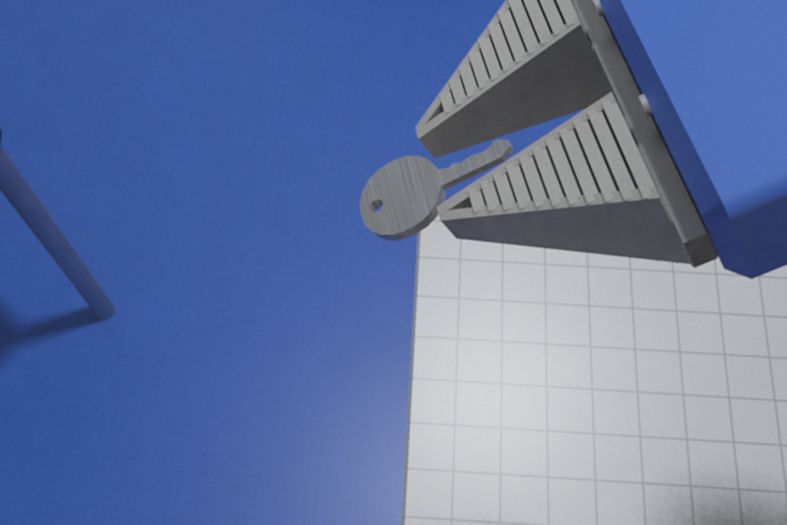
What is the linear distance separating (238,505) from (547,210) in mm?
1067

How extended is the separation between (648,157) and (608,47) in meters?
0.04

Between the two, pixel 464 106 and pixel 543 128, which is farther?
pixel 543 128

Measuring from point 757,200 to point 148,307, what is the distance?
1.22 metres

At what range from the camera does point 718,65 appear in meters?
0.19

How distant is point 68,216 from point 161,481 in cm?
44.3

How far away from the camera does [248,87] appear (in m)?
1.48

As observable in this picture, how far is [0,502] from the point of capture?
118.8 centimetres

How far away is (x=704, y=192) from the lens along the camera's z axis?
0.590 ft

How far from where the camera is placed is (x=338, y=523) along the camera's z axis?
117.7cm

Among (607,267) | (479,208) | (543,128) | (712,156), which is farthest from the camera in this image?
(543,128)

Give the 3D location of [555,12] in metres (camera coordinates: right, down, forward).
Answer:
(0.040, -0.061, 0.221)

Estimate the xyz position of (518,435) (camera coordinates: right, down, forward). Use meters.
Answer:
(0.073, 0.101, 0.526)

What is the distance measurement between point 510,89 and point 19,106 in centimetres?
140.8

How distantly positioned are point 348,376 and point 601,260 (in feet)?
2.41

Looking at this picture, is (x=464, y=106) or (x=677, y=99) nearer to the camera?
(x=677, y=99)

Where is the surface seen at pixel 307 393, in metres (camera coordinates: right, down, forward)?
(-0.121, 0.183, 1.254)

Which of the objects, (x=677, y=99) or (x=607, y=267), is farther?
(x=607, y=267)

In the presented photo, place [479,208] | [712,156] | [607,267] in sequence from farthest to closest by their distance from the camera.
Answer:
[607,267] → [479,208] → [712,156]

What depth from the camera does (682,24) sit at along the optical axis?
198mm

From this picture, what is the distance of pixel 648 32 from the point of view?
202 mm

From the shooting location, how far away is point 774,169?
17.3 centimetres

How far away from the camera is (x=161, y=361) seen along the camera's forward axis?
1274 millimetres
